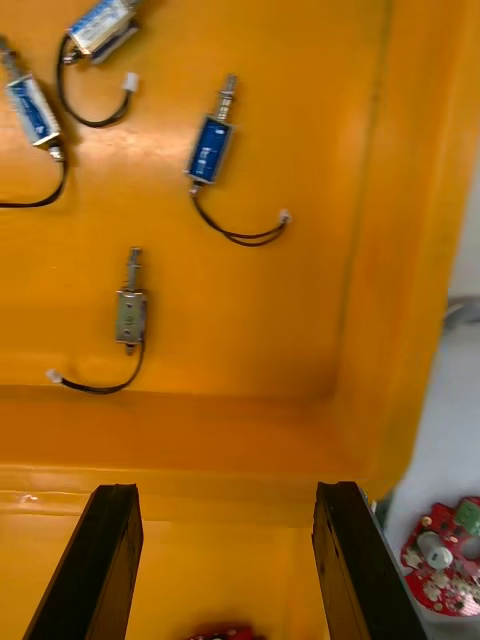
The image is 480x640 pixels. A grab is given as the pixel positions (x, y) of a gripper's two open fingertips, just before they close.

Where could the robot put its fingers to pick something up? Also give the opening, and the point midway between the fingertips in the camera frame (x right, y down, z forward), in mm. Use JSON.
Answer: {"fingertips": [[101, 299], [167, 307]], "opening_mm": 38, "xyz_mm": [-54, -4, 222]}

